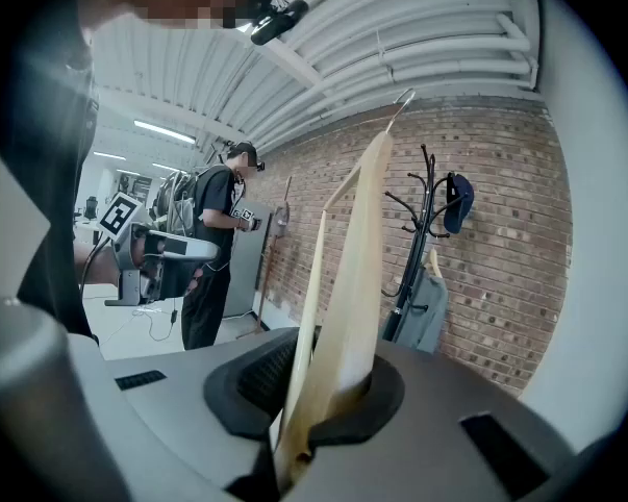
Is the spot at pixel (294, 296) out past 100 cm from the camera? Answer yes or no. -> Yes
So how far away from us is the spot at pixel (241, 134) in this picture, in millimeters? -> 2388 mm
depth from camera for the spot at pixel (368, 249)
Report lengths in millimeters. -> 84 mm
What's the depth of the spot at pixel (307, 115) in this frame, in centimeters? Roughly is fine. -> 138 cm
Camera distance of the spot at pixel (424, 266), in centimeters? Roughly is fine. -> 69 cm
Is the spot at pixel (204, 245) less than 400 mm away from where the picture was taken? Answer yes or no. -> Yes
